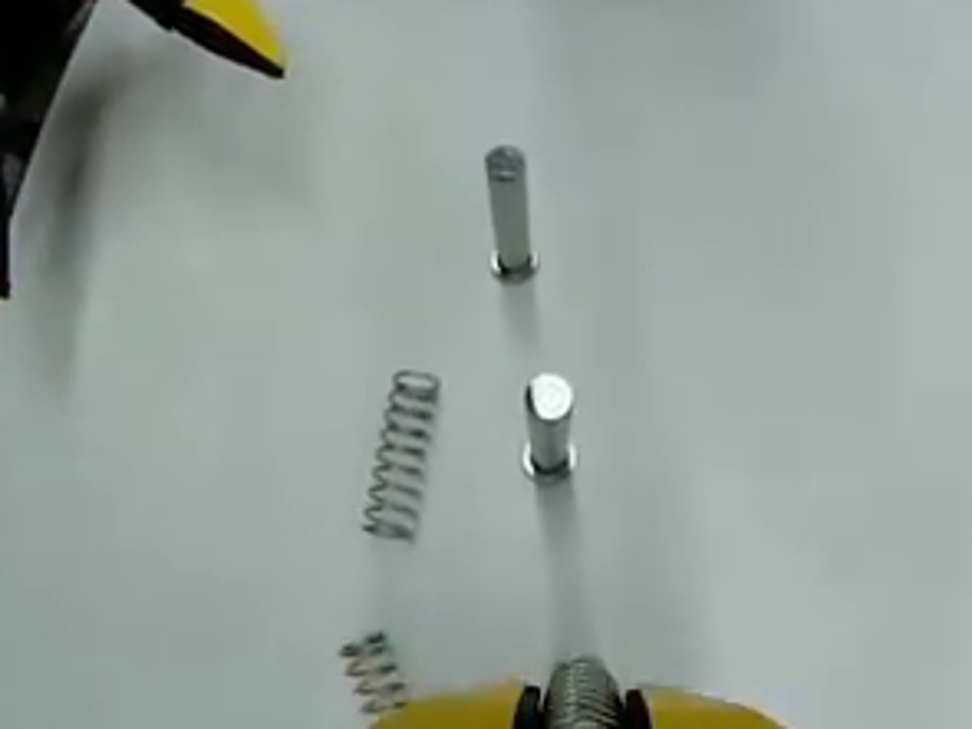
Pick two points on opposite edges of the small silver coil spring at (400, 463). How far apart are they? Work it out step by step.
True size ≈ 5.7 cm
Edge pixels: (388, 539), (416, 370)
Size in the image = √((416 − 388)² + (539 − 370)²) = 171 px
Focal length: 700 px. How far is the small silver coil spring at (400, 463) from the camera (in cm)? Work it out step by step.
Distance = focal length × true size / size in the image = 700 × 5.7 / 171 = 23.3 cm
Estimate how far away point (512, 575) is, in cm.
20.8
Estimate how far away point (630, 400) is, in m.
0.229
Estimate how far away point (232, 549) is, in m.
0.207
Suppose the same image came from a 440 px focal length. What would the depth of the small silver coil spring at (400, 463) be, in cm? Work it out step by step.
Distance = focal length × true size / size in the image = 440 × 5.7 / 171 = 14.7 cm
